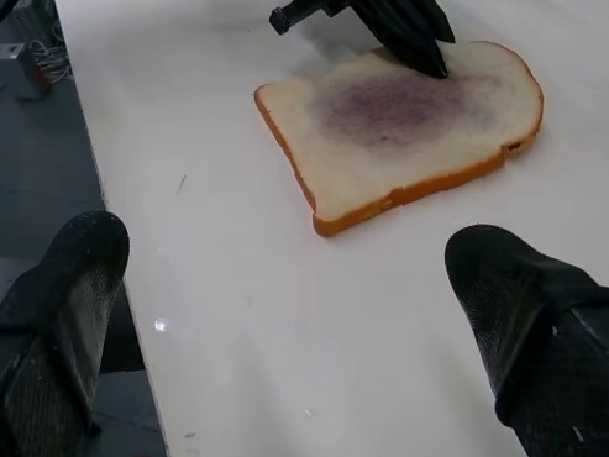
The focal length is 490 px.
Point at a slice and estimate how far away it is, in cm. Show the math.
Position in the image: (374, 134)
Edges: (292, 162), (527, 69)
Span in pixels = √((527 − 292)² + (162 − 69)²) = 253 px
True span ≈ 13.6 cm
Distance = focal length × true span ÷ span in pixels = 490 × 13.6 ÷ 253 = 26.3 cm
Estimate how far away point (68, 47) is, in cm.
37.9
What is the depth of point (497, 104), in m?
0.247
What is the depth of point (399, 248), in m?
0.227
